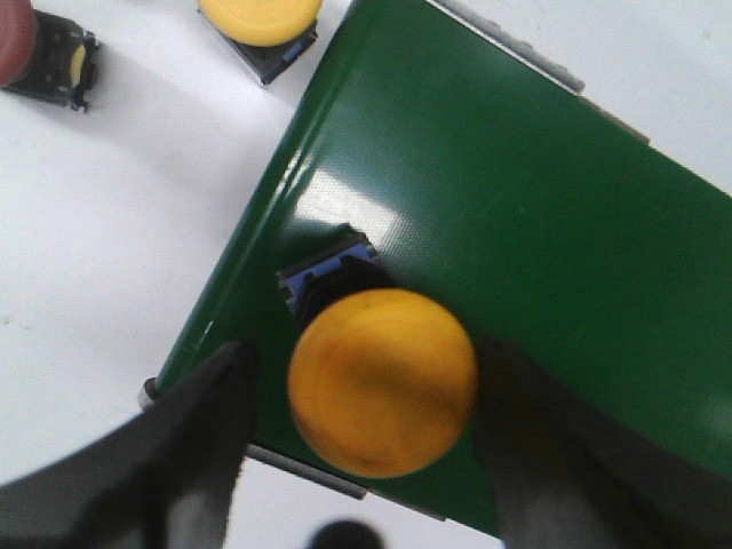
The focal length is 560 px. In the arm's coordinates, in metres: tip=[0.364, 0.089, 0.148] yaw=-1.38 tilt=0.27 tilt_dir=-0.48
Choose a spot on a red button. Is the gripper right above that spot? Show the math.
Red button: pixel (16, 48)
Where the gripper would land: (364, 411)
Gap right in the picture ≈ -0.087 m
Gap up in the picture ≈ 0.079 m
Picture right, in the arm's axes = (cos(yaw), sin(yaw)) = (cos(-1.38), sin(-1.38)) = (0.190, -0.982)
Picture up, in the arm's axes = (-sin(yaw), cos(yaw)) = (0.982, 0.190)
Move = gap right * picture right + gap up * picture up = -0.087 * (0.190, -0.982) + 0.079 * (0.982, 0.190) = (0.061, 0.100) m
Target = tip + move = (0.364, 0.089) + (0.061, 0.100) = (0.425, 0.189) m
Distance to move = sqrt(0.061^2 + 0.100^2) = 0.117 m
Lined up (within 0.02 m)? 0.117 >= 0.02, so no
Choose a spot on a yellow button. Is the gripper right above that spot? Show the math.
Yellow button: pixel (249, 22)
Where the gripper would land: (364, 411)
Gap right in the picture ≈ -0.024 m
Gap up in the picture ≈ 0.090 m
Picture right, in the arm's axes = (cos(yaw), sin(yaw)) = (cos(-1.38), sin(-1.38)) = (0.190, -0.982)
Picture up, in the arm's axes = (-sin(yaw), cos(yaw)) = (0.982, 0.190)
Move = gap right * picture right + gap up * picture up = -0.024 * (0.190, -0.982) + 0.090 * (0.982, 0.190) = (0.084, 0.041) m
Target = tip + move = (0.364, 0.089) + (0.084, 0.041) = (0.448, 0.130) m
Distance to move = sqrt(0.084^2 + 0.041^2) = 0.093 m
Lined up (within 0.02 m)? 0.093 >= 0.02, so no
